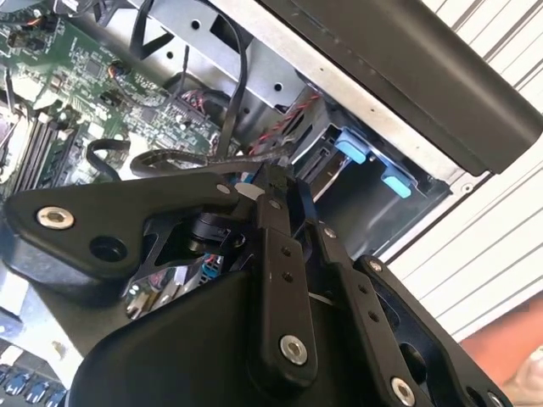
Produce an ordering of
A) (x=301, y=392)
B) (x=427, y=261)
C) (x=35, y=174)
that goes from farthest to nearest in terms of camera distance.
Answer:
(x=427, y=261) → (x=35, y=174) → (x=301, y=392)

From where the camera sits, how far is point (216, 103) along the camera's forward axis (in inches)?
11.58

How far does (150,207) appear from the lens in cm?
8.6

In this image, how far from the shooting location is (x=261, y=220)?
0.354ft

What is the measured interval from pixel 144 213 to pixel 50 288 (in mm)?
26

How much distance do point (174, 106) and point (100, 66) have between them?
0.233 ft

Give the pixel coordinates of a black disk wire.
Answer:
(196, 158)

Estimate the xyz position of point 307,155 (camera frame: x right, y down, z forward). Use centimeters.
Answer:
(2.0, -2.5, 17.9)

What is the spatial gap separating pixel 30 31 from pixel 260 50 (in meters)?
0.219

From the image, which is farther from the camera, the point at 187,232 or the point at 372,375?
the point at 187,232

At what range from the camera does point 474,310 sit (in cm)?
41.7

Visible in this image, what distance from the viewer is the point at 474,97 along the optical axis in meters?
0.139

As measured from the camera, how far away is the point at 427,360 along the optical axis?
9.1 centimetres

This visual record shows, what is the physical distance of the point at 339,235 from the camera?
0.810 ft

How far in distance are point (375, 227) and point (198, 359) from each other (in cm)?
17.2

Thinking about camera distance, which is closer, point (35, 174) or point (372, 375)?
point (372, 375)

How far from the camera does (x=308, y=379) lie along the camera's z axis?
61mm

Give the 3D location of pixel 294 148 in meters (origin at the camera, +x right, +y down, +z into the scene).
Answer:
(0.014, -0.032, 0.199)
